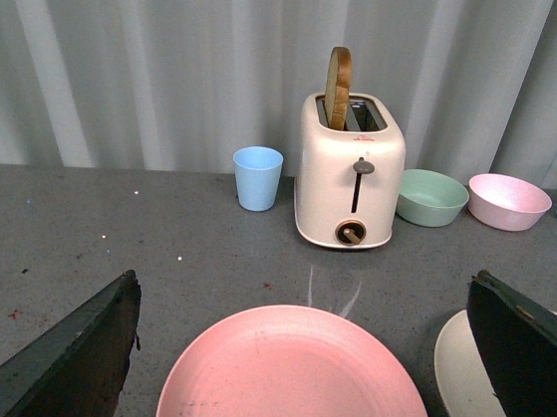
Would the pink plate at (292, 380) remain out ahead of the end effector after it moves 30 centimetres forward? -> Nope
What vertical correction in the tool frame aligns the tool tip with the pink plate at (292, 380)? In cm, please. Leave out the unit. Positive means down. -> 27.6
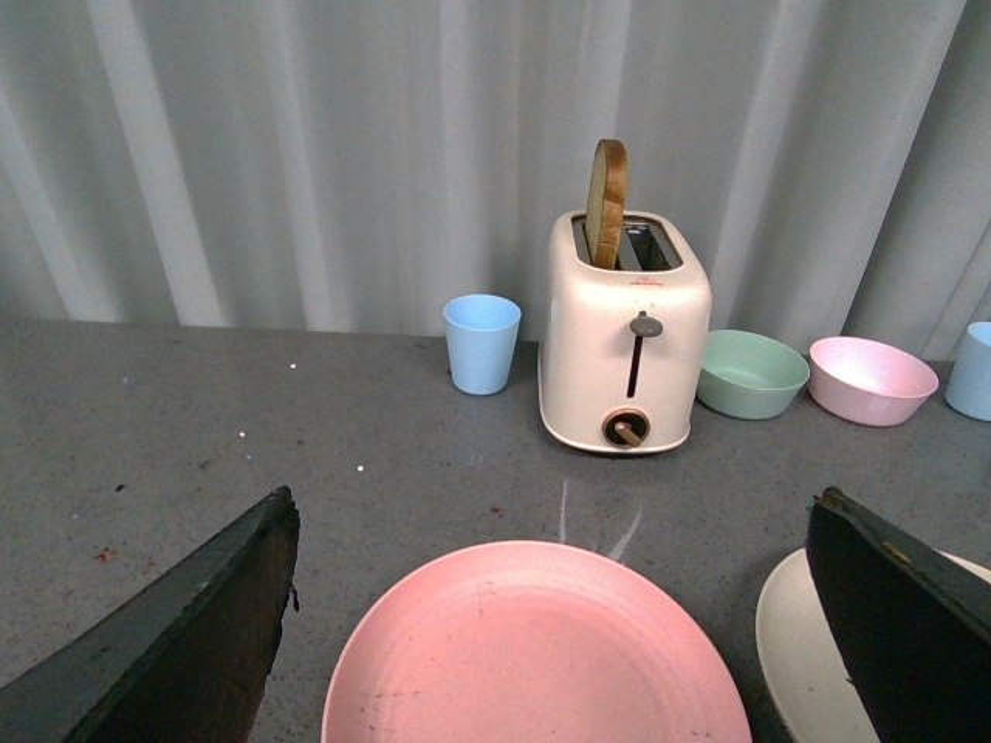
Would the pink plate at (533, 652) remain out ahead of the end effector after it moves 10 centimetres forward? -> Yep
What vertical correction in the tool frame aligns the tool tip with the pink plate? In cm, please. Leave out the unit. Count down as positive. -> 27.6
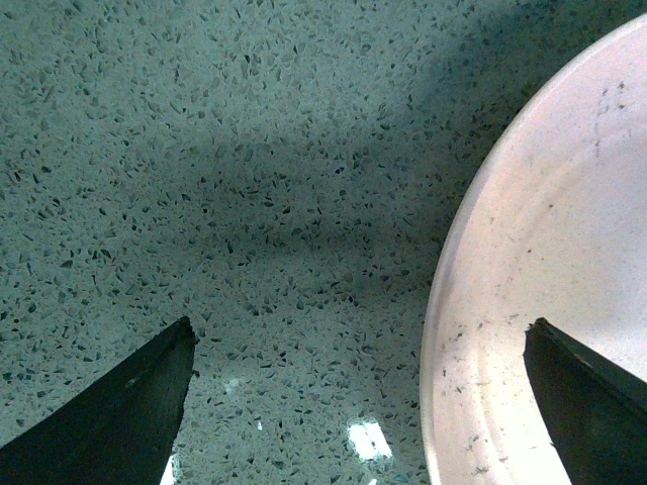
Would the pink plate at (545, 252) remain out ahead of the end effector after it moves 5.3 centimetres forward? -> Nope
